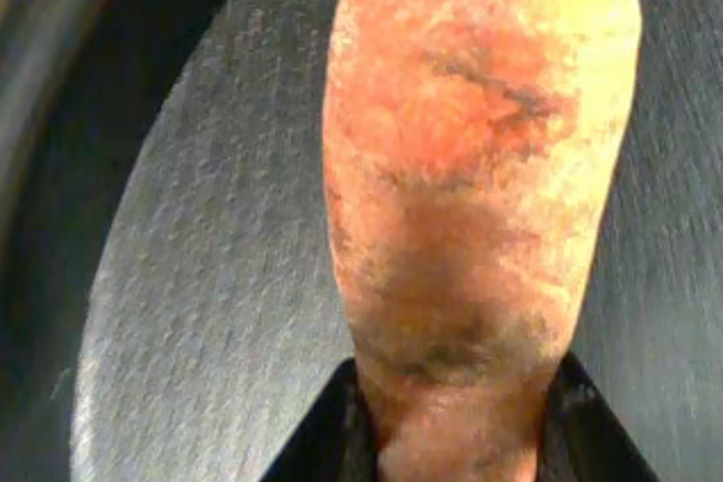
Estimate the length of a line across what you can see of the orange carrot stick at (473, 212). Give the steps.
Actual size ≈ 3.0 cm
Edge pixels: (322, 195), (598, 226)
Size in pixels = sqrt((598 - 322)^2 + (226 - 195)^2) = 278 px
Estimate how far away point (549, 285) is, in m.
0.075
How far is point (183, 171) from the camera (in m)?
0.116
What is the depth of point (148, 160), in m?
0.115
